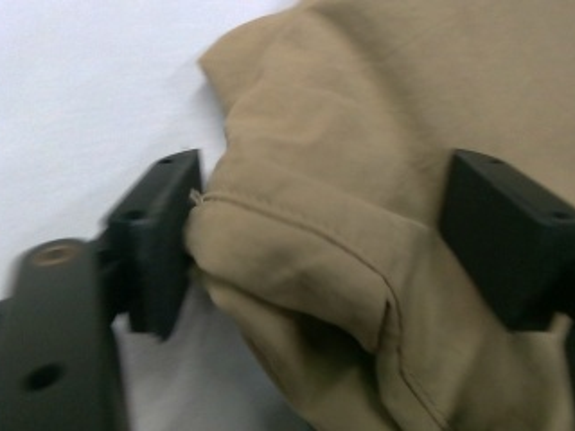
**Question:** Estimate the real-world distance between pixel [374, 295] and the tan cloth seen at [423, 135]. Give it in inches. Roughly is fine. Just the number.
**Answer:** 2

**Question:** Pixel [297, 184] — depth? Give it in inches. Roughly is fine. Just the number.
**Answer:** 4

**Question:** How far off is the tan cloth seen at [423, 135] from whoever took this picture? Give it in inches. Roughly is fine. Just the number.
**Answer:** 5

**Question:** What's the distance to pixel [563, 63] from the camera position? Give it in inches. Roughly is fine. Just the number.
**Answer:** 6

